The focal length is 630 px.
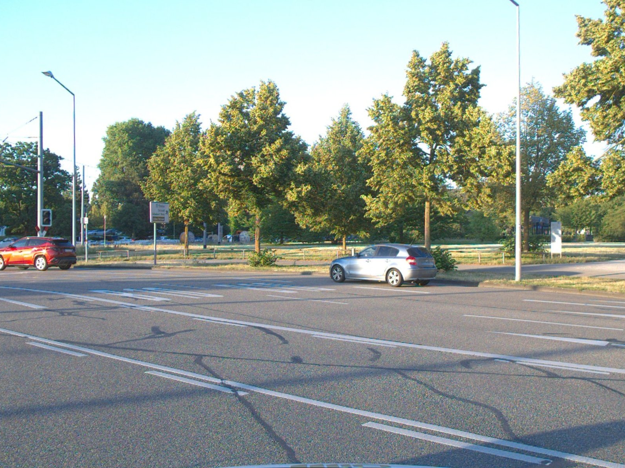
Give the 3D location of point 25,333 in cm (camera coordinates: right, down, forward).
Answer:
(-451, 149, 989)

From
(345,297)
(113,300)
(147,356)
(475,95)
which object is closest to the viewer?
(147,356)

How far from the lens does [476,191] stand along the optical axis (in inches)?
1035

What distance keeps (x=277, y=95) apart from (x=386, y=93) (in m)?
9.54

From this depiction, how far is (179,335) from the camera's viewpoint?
9916 mm

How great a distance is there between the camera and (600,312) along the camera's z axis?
14.0 m

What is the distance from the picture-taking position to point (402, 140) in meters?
24.9

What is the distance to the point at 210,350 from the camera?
8.64m

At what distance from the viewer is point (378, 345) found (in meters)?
9.23

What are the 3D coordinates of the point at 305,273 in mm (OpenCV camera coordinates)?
(-311, 1702, 28592)

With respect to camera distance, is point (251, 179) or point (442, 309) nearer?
point (442, 309)

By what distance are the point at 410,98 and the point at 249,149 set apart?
1037 centimetres

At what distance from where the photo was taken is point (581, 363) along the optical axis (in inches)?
317

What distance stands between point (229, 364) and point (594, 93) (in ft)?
58.5

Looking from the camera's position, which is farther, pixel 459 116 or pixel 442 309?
pixel 459 116

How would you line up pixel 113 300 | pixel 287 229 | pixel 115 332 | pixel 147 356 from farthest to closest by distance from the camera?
1. pixel 287 229
2. pixel 113 300
3. pixel 115 332
4. pixel 147 356

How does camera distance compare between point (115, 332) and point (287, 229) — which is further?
point (287, 229)

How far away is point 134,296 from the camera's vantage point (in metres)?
16.6

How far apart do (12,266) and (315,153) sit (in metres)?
18.2

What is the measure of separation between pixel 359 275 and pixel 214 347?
1396 cm

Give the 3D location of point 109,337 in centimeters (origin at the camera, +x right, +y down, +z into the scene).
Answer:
(-313, 152, 969)

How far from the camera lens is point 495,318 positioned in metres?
12.6

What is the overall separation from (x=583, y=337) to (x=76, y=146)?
3295 centimetres
